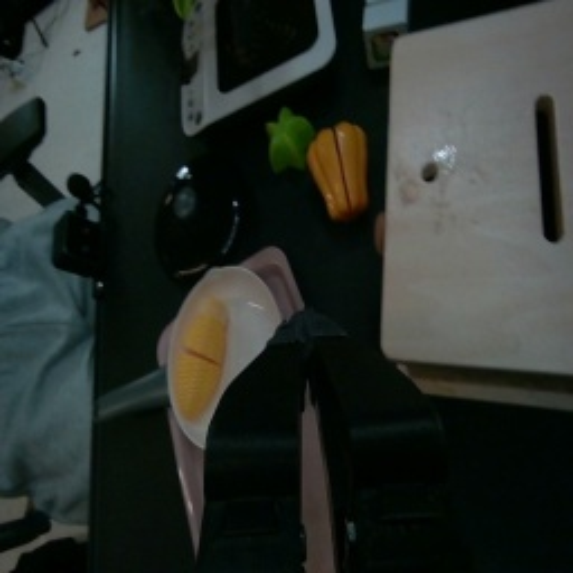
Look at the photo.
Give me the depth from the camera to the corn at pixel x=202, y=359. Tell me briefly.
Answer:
328 millimetres or so.
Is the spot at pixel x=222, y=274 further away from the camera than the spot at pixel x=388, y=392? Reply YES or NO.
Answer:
YES
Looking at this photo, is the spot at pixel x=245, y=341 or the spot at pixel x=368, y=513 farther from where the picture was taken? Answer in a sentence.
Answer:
The spot at pixel x=245, y=341 sits farther back.
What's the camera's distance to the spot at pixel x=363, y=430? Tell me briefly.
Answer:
74 millimetres, roughly.
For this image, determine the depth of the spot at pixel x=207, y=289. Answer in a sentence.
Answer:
It's roughly 348 millimetres from the lens.
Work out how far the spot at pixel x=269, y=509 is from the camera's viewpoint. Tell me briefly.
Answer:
Approximately 70 millimetres.
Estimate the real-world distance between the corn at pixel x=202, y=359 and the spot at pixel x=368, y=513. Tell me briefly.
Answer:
Close to 275 millimetres.
